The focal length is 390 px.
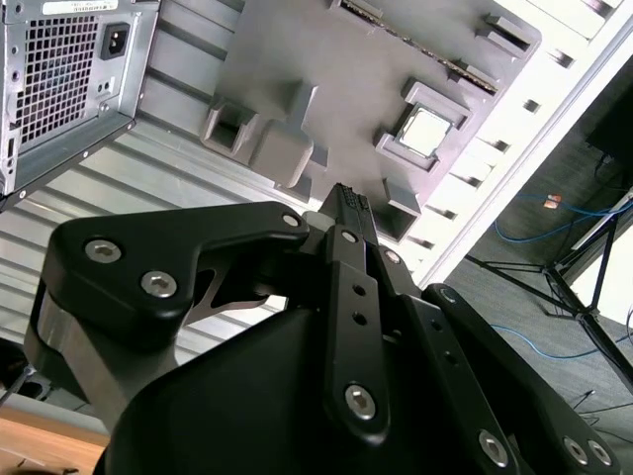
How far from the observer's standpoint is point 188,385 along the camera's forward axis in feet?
0.198

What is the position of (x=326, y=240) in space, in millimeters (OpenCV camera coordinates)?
(3, 2, 119)

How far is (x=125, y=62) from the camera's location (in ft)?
1.029

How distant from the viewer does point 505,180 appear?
1.216 ft

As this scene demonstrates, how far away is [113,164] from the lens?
378 millimetres

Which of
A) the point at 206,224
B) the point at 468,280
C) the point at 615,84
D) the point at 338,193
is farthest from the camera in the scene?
the point at 468,280

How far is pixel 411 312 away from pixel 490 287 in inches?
61.78

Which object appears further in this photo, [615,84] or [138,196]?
[615,84]

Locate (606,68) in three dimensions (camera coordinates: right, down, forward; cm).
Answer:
(23.8, -13.6, 31.6)

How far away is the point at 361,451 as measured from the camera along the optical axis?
60 millimetres

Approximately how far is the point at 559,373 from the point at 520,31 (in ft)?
6.294

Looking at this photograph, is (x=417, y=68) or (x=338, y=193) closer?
(x=338, y=193)

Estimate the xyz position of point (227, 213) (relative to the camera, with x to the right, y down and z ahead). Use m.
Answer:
(-0.023, -0.006, 0.104)

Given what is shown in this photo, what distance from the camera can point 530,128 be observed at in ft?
1.124

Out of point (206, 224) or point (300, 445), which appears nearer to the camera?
point (300, 445)

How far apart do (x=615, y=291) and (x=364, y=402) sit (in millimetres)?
1623

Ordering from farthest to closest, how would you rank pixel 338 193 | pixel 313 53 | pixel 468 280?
pixel 468 280 → pixel 313 53 → pixel 338 193

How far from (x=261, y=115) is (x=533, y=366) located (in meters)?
1.861

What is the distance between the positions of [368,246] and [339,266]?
3.3cm

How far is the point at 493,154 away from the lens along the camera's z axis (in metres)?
0.357

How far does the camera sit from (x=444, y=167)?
359 millimetres

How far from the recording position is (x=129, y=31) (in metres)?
0.293

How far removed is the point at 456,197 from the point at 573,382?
188.5 cm
